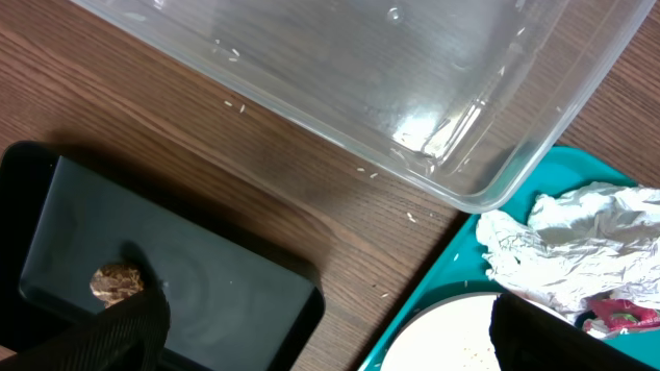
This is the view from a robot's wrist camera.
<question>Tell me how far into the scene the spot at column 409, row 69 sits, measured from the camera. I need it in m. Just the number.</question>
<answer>0.259</answer>
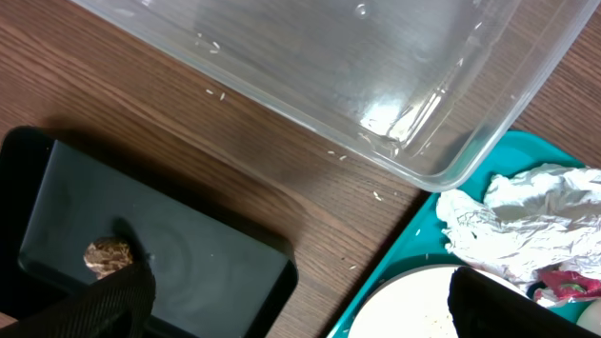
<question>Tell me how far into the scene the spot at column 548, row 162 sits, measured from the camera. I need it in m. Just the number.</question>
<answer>0.264</answer>
